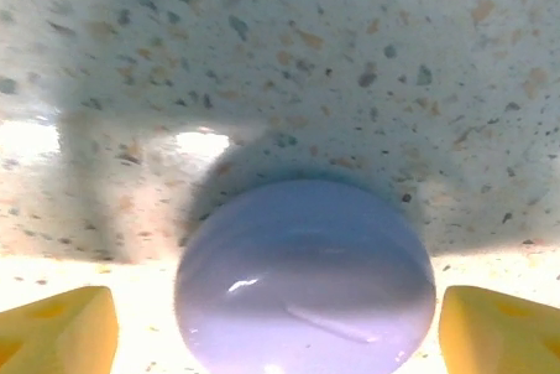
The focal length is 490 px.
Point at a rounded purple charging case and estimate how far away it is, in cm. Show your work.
Position in the image: (305, 291)
Opposite edges: (176, 291), (434, 291)
Apparent span = 434 − 176 = 258 px
Physical span ≈ 4.6 cm
Distance from the camera = focal length × physical span ÷ apparent span = 490 × 4.6 ÷ 258 = 8.7 cm
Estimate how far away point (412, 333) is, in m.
0.086
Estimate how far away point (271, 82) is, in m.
0.084
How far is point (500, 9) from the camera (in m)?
0.078
